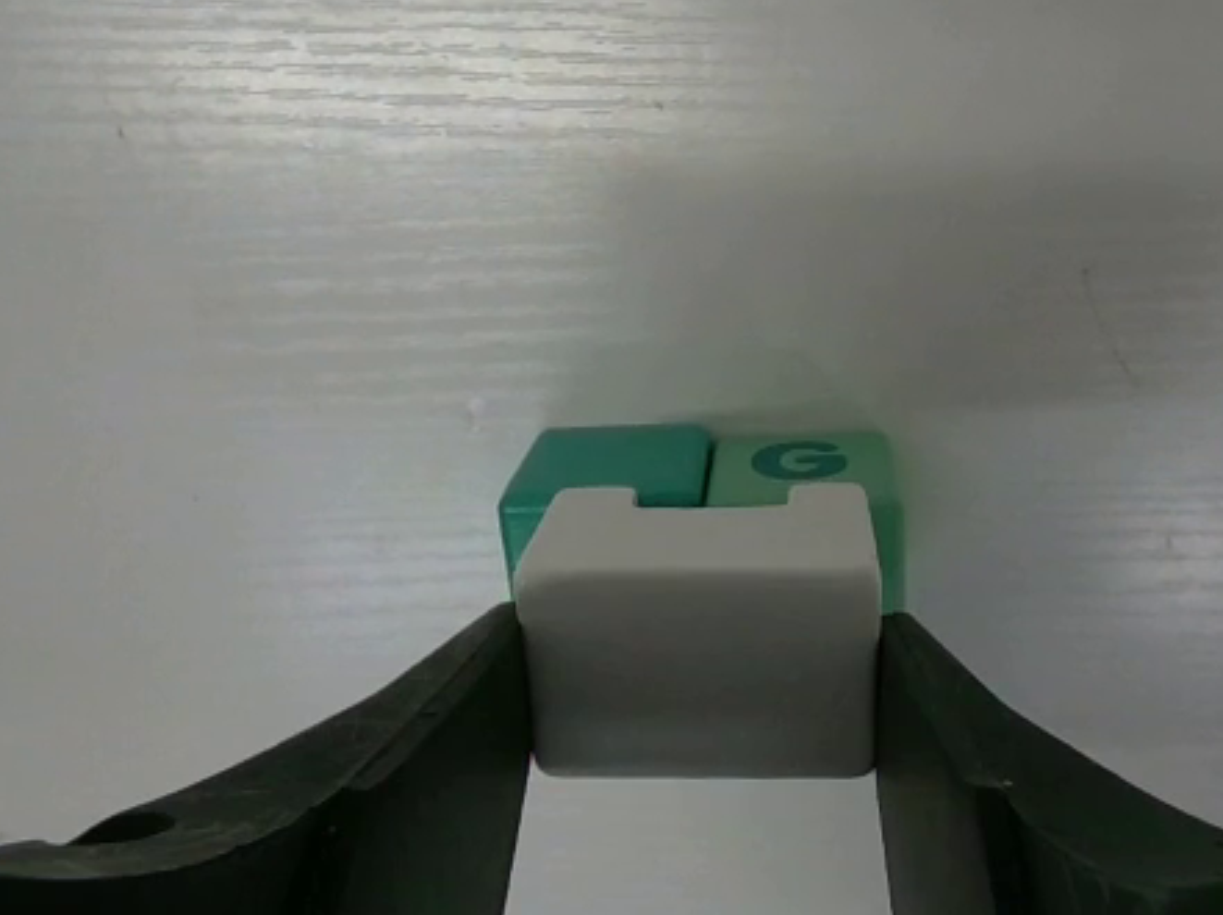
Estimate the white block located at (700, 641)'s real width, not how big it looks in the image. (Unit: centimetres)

4.3 centimetres

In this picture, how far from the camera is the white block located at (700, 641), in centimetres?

13.3 centimetres

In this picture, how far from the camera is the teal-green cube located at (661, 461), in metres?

0.170 metres

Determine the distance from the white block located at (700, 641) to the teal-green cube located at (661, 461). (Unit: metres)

0.044 metres

